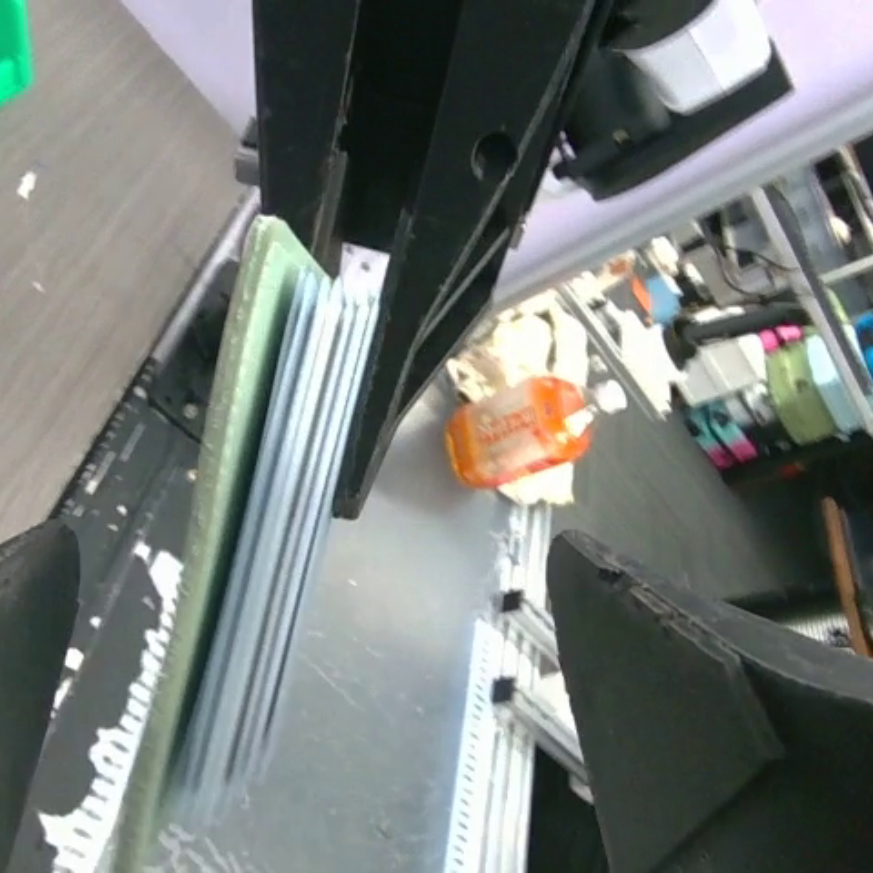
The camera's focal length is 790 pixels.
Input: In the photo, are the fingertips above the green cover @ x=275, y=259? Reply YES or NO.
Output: NO.
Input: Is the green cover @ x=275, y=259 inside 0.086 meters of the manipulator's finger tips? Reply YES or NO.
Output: YES.
